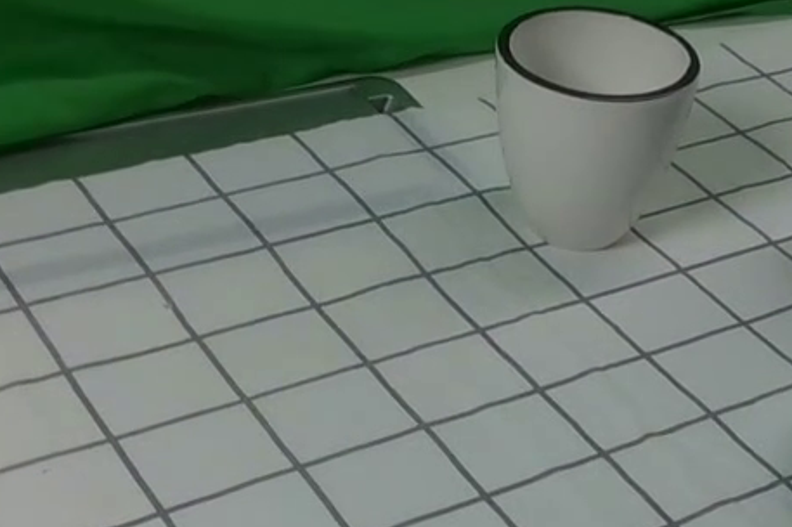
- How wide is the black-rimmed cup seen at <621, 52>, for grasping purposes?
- 6.8 cm
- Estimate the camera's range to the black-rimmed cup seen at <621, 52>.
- 63.1 cm
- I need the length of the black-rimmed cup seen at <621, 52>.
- 9.9 cm
